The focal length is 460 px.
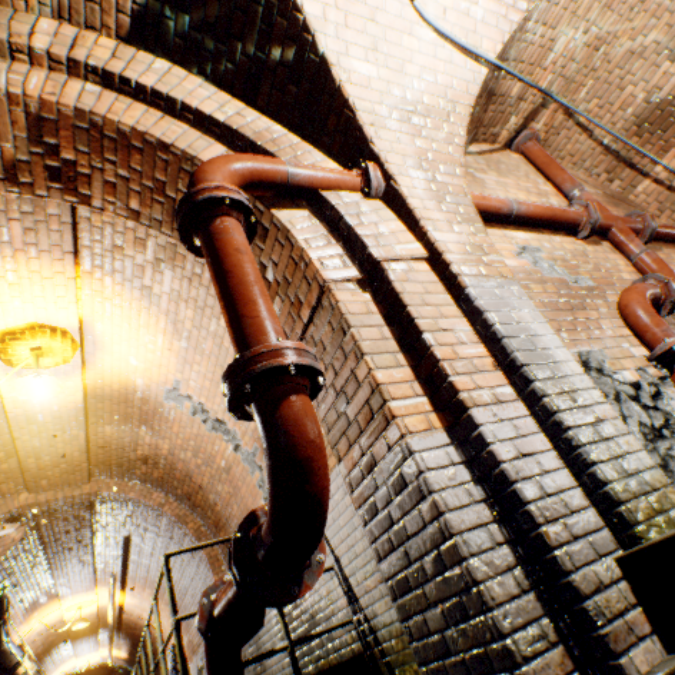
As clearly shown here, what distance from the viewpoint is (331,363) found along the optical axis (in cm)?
260

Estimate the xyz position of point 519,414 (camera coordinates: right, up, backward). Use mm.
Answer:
(882, -376, -2184)

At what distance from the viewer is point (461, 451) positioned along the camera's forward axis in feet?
6.89

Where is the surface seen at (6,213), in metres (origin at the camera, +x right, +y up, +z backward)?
(-2.64, 0.97, -3.73)

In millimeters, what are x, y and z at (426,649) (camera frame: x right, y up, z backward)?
(397, -1389, -1944)

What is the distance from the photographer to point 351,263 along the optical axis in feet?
8.95

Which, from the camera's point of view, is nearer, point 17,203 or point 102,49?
point 102,49

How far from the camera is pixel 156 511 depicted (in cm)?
769

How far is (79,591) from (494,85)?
13.6m

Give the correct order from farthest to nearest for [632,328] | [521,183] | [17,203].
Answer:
[521,183] > [17,203] > [632,328]

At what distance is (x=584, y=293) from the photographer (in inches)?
141

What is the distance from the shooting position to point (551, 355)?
2459mm

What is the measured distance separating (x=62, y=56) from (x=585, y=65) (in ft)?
16.0

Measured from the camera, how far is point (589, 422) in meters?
2.19

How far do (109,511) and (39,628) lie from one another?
705cm

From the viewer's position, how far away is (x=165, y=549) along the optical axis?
9.27 metres

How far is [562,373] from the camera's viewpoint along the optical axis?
2383 mm

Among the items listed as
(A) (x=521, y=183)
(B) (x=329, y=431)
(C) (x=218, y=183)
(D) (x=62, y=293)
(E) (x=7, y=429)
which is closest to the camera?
(C) (x=218, y=183)

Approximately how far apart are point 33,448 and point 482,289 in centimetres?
631

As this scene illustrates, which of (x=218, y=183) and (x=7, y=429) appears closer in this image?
(x=218, y=183)

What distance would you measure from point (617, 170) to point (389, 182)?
14.3 feet

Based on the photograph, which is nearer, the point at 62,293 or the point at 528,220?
the point at 528,220

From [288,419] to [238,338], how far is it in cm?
44
